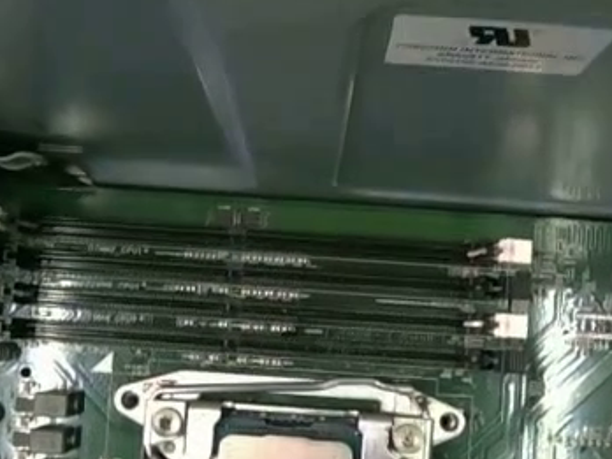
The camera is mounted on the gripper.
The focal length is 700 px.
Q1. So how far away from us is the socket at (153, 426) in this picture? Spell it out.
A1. Eight inches.

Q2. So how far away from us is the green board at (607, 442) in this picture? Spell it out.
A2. Eight inches.

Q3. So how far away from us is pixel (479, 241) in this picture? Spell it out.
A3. Eight inches.

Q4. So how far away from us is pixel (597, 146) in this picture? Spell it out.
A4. Six inches.

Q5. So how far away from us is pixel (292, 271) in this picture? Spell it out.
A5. Eight inches.

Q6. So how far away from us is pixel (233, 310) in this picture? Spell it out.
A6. Eight inches.

